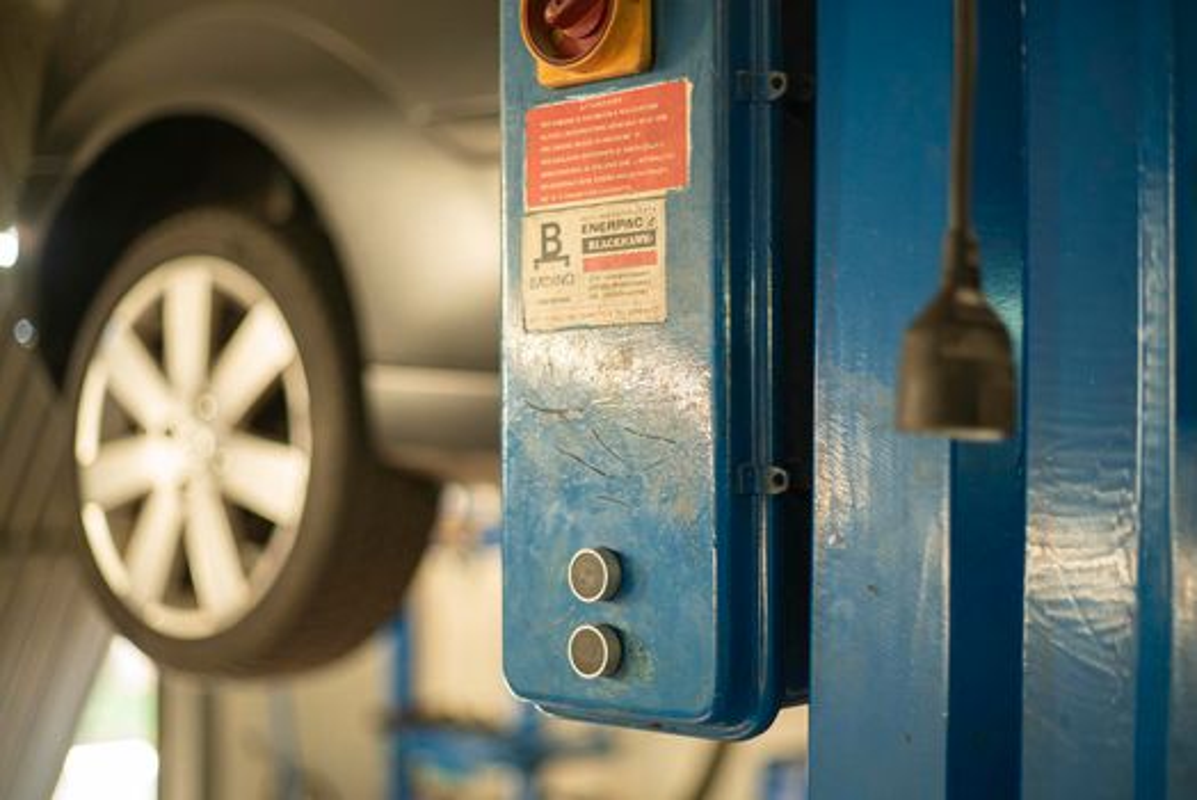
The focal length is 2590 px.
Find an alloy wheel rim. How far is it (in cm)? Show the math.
Location: (195, 444)
Endpoints: (186, 636), (199, 257)
Span in pixels = √((199 − 186)² + (636 − 257)²) = 379 px
Physical span ≈ 49.3 cm
Depth = focal length × physical span / span in pixels = 2590 × 49.3 / 379 = 336.9 cm
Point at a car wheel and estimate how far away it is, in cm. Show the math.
Location: (234, 456)
Endpoints: (183, 213), (279, 670)
Span in pixels = √((279 − 183)² + (670 − 213)²) = 467 px
Physical span ≈ 60.1 cm
Depth = focal length × physical span / span in pixels = 2590 × 60.1 / 467 = 333.3 cm
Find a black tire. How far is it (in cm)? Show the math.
Location: (341, 474)
Endpoints: (231, 213), (323, 661)
Span in pixels = √((323 − 231)² + (661 − 213)²) = 457 px
Physical span ≈ 57.6 cm
Depth = focal length × physical span / span in pixels = 2590 × 57.6 / 457 = 326.4 cm
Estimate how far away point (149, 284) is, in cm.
342.0
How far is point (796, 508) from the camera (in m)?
2.56
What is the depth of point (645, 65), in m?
2.57
